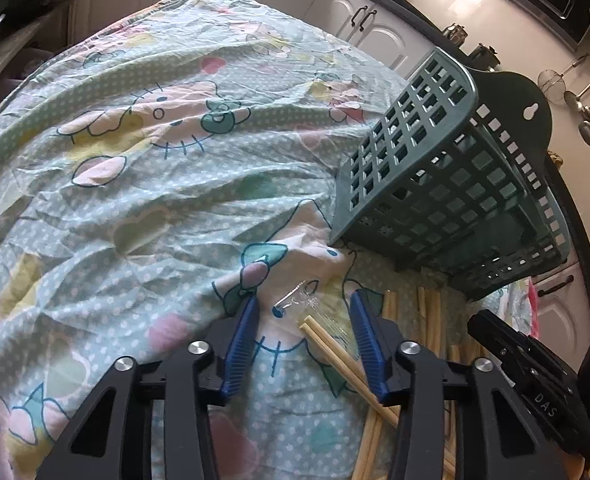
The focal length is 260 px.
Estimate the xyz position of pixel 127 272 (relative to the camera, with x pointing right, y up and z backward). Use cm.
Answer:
(-7.6, -1.5, -9.8)

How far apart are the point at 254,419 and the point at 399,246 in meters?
0.131

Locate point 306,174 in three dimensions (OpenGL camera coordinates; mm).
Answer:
(7, 45, -172)

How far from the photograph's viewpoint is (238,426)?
89 mm

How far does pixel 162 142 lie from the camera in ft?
0.436

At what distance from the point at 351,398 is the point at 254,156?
15.5 centimetres

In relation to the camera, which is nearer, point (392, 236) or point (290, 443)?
point (290, 443)

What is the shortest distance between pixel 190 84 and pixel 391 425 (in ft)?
0.904

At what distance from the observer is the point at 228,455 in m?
0.080

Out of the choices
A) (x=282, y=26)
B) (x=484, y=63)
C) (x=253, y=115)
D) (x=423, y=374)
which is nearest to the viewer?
(x=423, y=374)

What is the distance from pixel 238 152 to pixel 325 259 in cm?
8.5

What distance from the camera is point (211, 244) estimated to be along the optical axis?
0.121 m

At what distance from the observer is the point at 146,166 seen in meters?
0.122

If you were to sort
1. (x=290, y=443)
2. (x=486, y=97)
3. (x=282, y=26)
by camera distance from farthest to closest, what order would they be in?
(x=282, y=26) → (x=486, y=97) → (x=290, y=443)

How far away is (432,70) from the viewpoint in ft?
0.340

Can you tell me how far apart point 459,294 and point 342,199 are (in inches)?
5.83

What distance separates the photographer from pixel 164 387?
0.209 feet

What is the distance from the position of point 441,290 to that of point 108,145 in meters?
0.265

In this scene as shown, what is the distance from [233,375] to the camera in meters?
0.074

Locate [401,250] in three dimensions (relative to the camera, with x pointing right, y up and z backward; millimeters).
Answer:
(71, -7, -161)

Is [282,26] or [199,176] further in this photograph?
[282,26]

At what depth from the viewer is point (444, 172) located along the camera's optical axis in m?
0.101

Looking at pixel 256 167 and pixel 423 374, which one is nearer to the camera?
pixel 423 374
